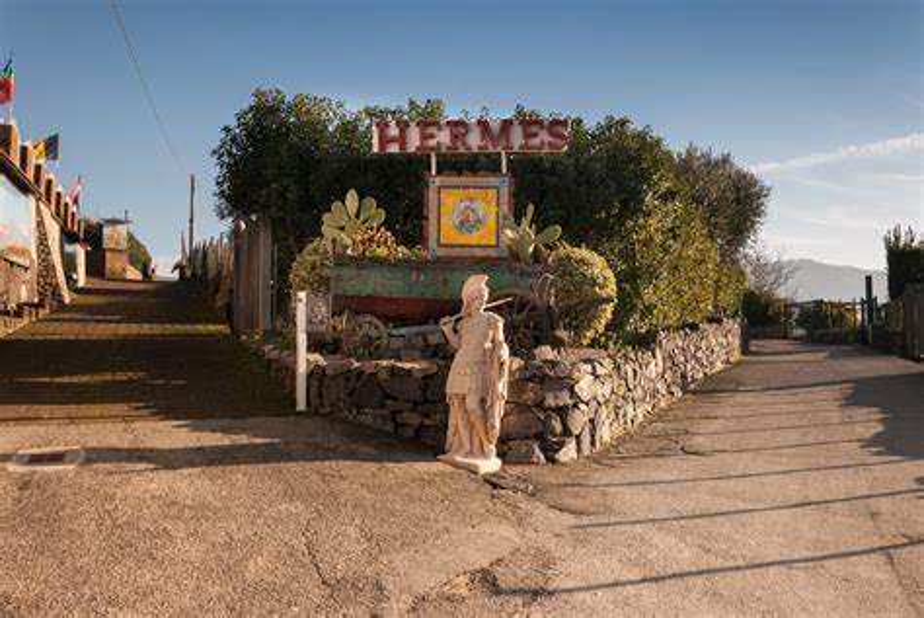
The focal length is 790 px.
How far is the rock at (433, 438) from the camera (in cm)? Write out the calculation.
Edges: (418, 435), (445, 435)
True span ≈ 31.9 cm
Apparent span = 445 − 418 = 27 px
Distance from the camera = focal length × true span ÷ apparent span = 790 × 31.9 ÷ 27 = 933.4 cm
